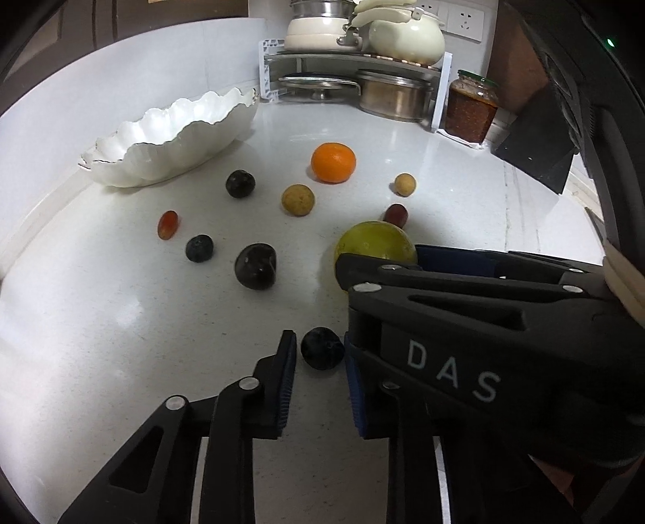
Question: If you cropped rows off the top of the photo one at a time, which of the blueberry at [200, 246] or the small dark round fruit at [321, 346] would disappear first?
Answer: The blueberry

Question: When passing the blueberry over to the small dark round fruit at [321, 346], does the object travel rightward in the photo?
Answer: Yes

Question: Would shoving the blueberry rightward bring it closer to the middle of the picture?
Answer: Yes

